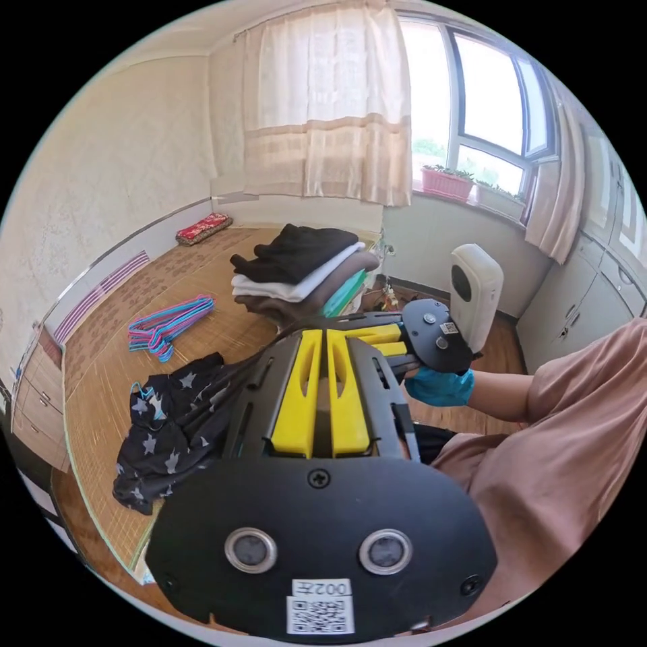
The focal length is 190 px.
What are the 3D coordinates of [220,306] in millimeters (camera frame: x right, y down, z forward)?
(-615, -133, 1008)

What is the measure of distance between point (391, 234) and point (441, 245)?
53.2 centimetres

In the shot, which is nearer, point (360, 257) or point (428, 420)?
point (360, 257)

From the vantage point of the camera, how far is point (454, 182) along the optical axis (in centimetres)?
115.6

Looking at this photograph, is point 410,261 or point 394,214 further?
point 410,261

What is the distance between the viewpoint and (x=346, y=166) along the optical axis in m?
1.37

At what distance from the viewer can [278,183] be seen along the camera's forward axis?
173.6 cm

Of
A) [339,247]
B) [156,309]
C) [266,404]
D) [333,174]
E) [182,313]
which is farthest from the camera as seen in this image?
[333,174]

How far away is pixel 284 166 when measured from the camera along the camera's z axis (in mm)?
1582

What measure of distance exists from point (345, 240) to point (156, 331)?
97.1 centimetres

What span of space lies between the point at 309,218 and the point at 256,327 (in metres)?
1.56

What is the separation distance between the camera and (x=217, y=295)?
1.09 metres

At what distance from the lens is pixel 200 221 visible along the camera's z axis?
213.1 centimetres

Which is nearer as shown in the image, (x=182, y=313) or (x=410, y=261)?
(x=182, y=313)

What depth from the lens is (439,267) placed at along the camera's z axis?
1.81 meters

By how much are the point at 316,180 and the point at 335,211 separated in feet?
1.26

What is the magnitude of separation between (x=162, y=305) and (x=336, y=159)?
1.93 metres

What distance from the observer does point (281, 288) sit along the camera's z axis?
1.818ft

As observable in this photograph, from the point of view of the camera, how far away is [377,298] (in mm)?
2096

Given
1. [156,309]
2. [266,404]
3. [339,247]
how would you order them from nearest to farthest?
[266,404], [339,247], [156,309]

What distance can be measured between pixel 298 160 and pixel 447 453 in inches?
94.38

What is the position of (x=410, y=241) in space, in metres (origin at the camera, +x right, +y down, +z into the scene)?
(0.892, -0.919, 1.768)

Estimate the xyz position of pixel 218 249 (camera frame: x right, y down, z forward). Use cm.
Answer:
(-111.7, -82.7, 168.1)
